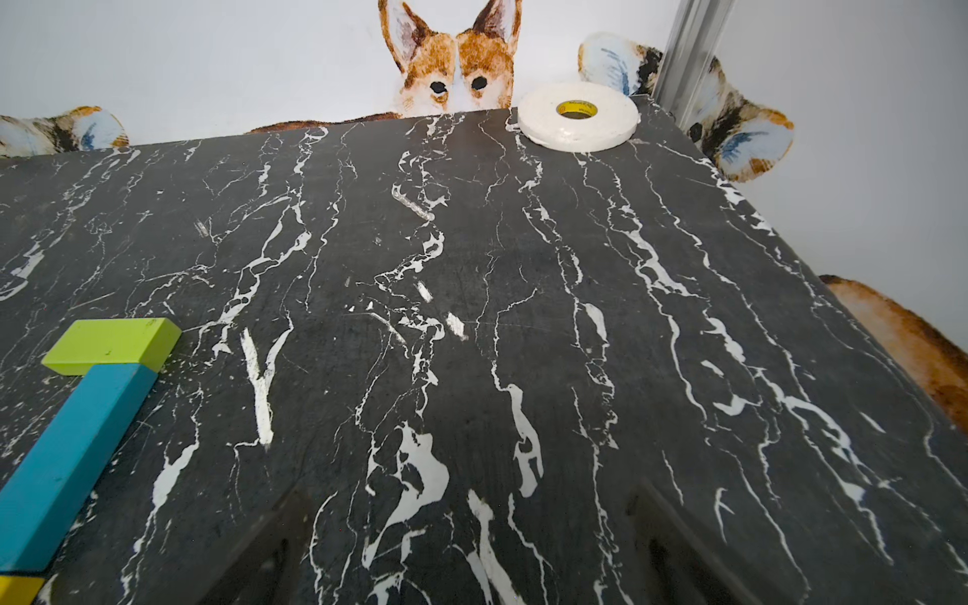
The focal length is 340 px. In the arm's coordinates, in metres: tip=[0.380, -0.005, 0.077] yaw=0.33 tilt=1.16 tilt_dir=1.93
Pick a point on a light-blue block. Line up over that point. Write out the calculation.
Light-blue block: pixel (119, 391)
Going straight down, the gripper lands at: (480, 539)
Gap right in the image ~ -0.191 m
Gap up in the image ~ 0.058 m
Image right, in the arm's axes = (cos(yaw), sin(yaw)) = (cos(0.33), sin(0.33)) = (0.946, 0.324)
Image up, in the arm's axes = (-sin(yaw), cos(yaw)) = (-0.324, 0.946)
Move = gap right * image right + gap up * image up = -0.191 * (0.946, 0.324) + 0.058 * (-0.324, 0.946) = (-0.199, -0.007) m
New position = tip + move = (0.380, -0.005) + (-0.199, -0.007) = (0.181, -0.012) m
Distance to move = sqrt((-0.199)**2 + (-0.007)**2) = 0.199 m
Lined up to begin with (within 0.02 m)? 0.199 >= 0.02, so no
